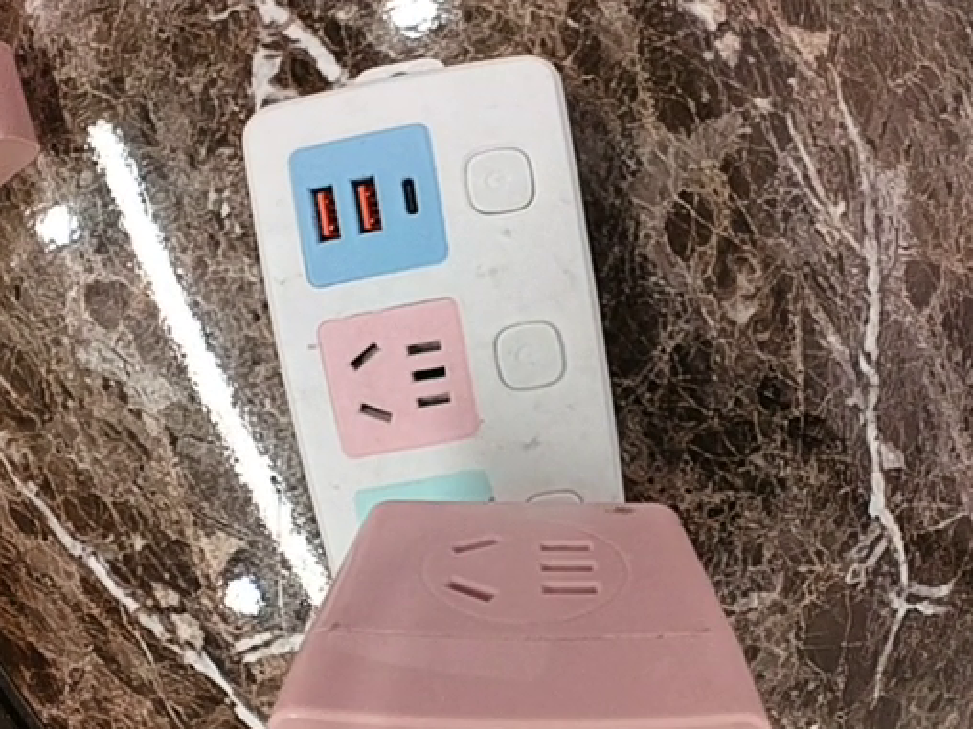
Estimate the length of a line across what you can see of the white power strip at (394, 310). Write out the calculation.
Physical size ≈ 7.6 cm
Edge pixels: (274, 332), (593, 274)
Size in pixels = sqrt((593 - 274)^2 + (332 - 274)^2) = 324 px
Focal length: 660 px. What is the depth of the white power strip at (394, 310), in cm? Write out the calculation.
Depth = focal length * physical size / size in pixels = 660 * 7.6 / 324 = 15.5 cm
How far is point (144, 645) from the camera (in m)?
0.196
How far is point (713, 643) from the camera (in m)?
0.077
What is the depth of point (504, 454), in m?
0.157
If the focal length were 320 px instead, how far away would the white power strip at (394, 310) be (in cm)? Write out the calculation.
Depth = focal length * physical size / size in pixels = 320 * 7.6 / 324 = 7.5 cm
